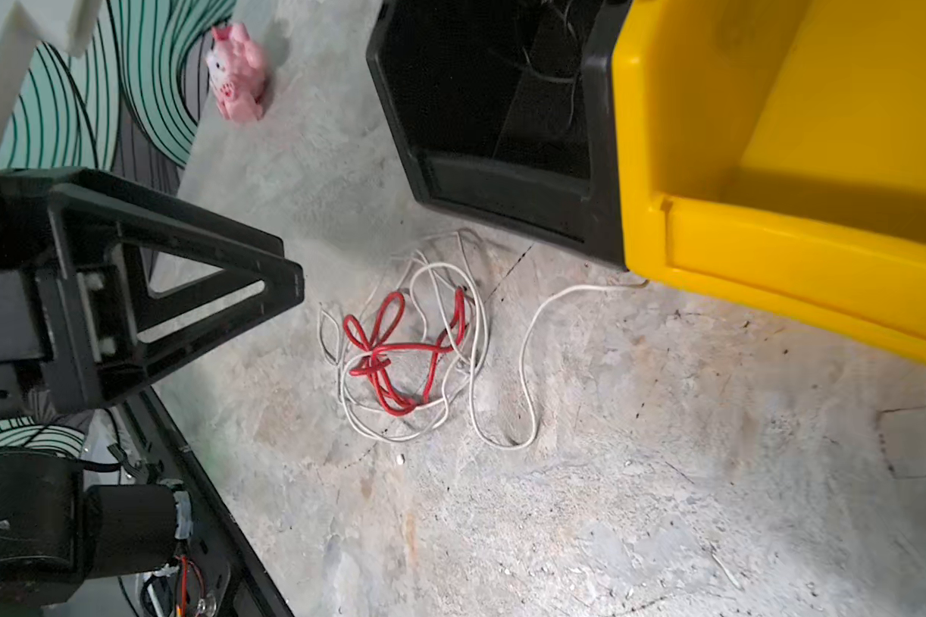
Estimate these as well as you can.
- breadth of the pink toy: 2in
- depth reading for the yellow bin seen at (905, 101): 6in
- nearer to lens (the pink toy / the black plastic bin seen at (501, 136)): the black plastic bin
